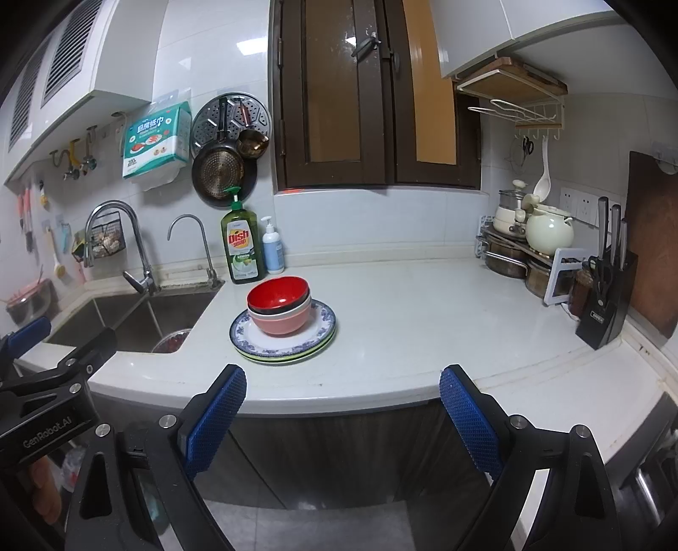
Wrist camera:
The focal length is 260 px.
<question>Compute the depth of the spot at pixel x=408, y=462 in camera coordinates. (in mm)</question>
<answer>519 millimetres.</answer>
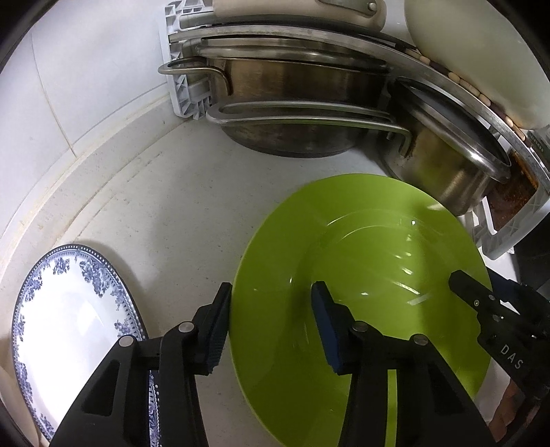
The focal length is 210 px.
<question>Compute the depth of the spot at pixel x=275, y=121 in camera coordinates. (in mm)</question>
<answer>114 millimetres.</answer>
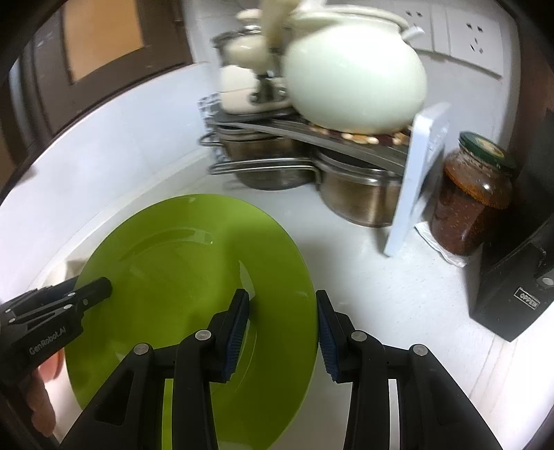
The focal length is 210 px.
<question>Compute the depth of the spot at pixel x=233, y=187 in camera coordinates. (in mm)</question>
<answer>383 millimetres.</answer>
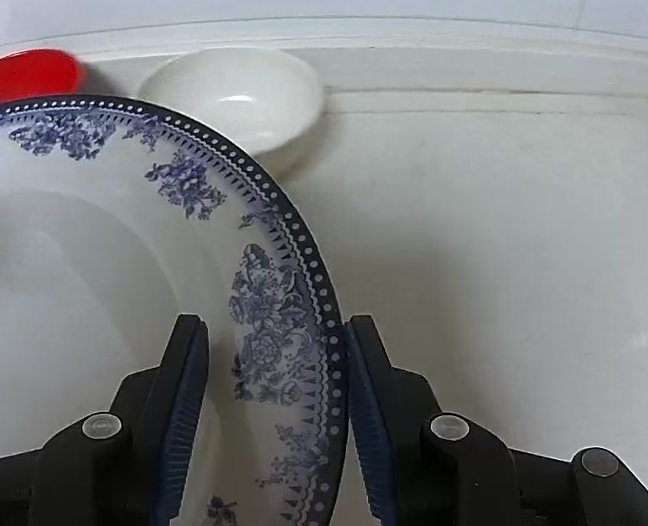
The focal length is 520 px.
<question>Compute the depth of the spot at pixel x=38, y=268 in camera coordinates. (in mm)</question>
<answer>154 millimetres.</answer>
